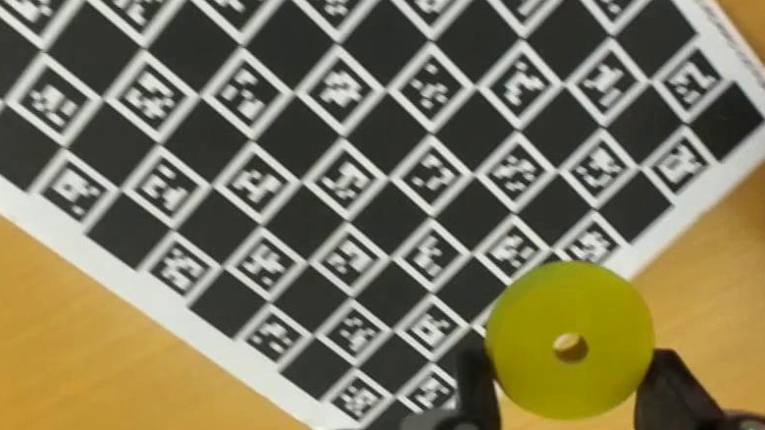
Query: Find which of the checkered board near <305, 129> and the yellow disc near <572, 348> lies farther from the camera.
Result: The checkered board is deeper.
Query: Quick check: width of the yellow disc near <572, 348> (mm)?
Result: That'd be about 37 mm.
